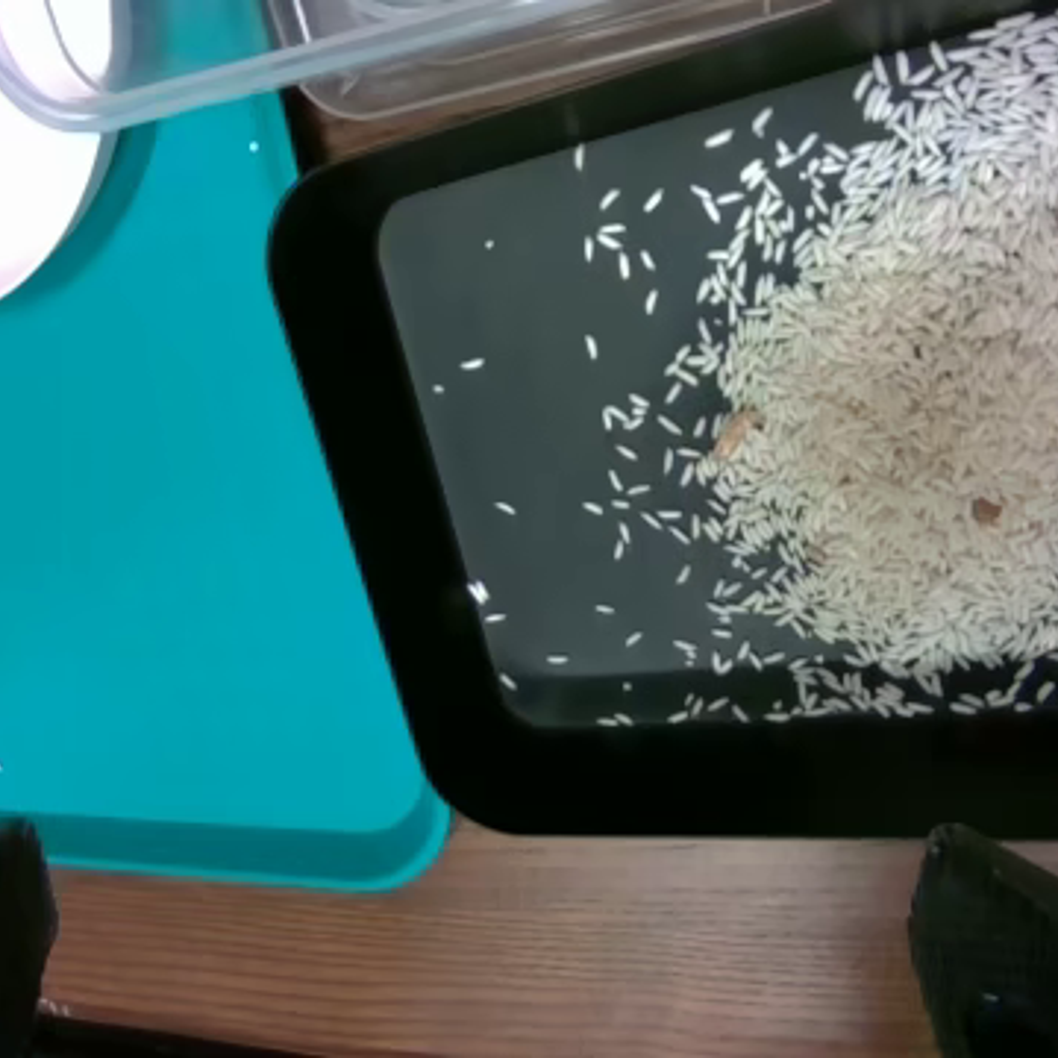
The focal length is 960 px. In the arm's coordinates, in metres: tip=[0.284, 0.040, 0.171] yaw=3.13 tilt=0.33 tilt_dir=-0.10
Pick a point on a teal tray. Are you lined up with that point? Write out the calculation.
Teal tray: pixel (19, 483)
Spot straight below the gripper: (698, 410)
Error right in the image ≈ -0.238 m
Error up in the image ≈ -0.052 m
Image right, in the arm's axes = (cos(yaw), sin(yaw)) = (cos(3.13), sin(3.13)) = (-1.000, 0.012)
Image up, in the arm's axes = (-sin(yaw), cos(yaw)) = (-0.012, -1.000)
Move = error right × image right + error up × image up = -0.238 × (-1.000, 0.012) + (-0.052) × (-0.012, -1.000) = (0.239, 0.049) m
New position = tip + move = (0.284, 0.040) + (0.239, 0.049) = (0.523, 0.089) m
Length of the move = √(0.239² + 0.049²) = 0.244 m
Lined up (within 0.02 m)? 0.244 ≥ 0.02, so no
